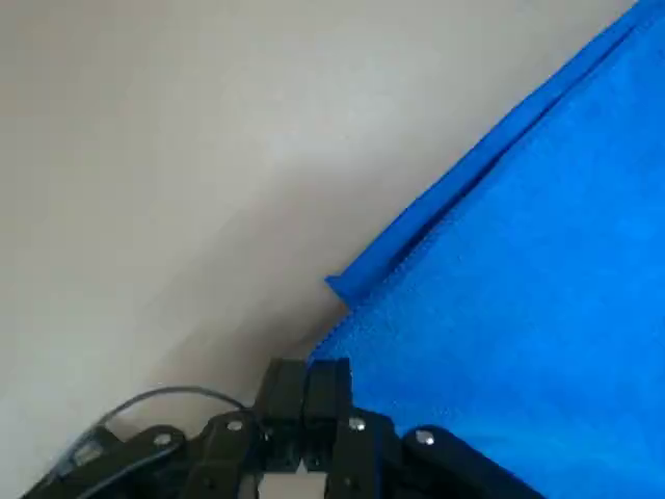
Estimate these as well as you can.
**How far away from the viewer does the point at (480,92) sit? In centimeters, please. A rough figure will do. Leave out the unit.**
22

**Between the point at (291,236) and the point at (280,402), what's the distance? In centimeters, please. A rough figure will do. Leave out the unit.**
13

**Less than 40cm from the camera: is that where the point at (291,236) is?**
yes

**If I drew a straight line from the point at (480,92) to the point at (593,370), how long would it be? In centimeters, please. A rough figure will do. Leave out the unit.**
18

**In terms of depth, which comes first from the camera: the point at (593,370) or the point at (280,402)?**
point at (280,402)

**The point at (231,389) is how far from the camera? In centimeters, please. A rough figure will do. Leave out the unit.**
26

